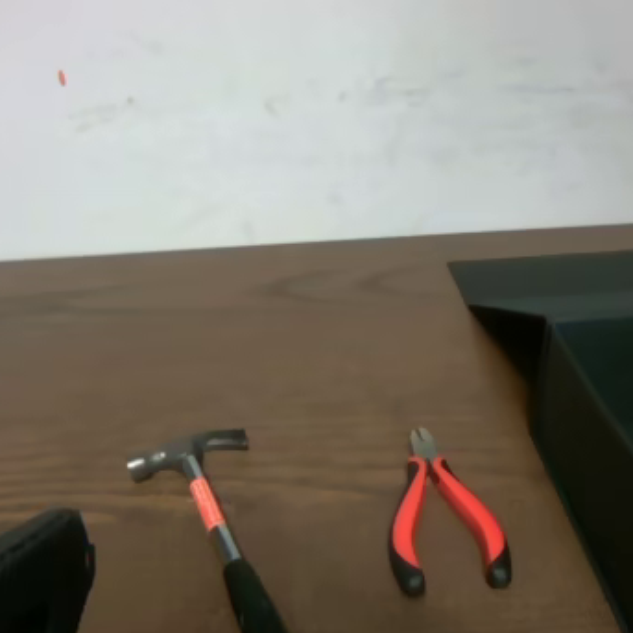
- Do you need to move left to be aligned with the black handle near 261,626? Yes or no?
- yes
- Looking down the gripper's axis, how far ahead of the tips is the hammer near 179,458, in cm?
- ~20.4cm
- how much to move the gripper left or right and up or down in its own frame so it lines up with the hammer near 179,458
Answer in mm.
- 116mm left; 142mm down
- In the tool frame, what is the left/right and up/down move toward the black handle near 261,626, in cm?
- 5.1cm left; 15.0cm down
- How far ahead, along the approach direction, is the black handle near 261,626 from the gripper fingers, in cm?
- ~10.1cm
